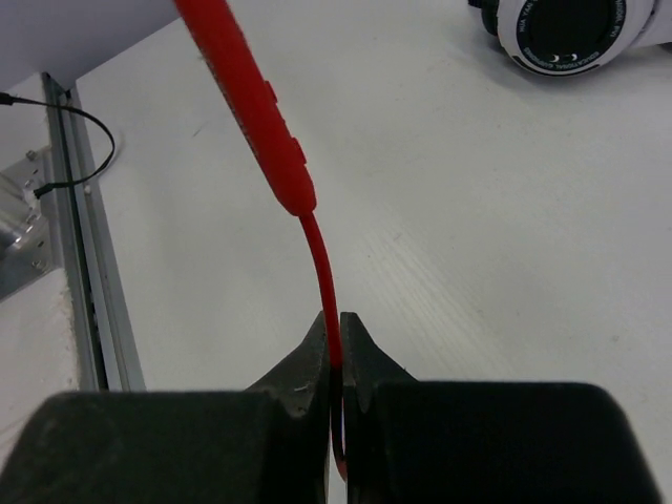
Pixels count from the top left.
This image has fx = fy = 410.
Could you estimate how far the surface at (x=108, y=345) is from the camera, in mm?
316 mm
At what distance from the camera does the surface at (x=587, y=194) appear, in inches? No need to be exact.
11 in
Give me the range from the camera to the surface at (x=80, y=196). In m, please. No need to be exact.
0.43 m
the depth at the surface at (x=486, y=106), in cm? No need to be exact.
33 cm
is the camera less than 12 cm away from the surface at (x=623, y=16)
no
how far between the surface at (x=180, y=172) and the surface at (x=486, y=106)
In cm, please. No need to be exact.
28 cm
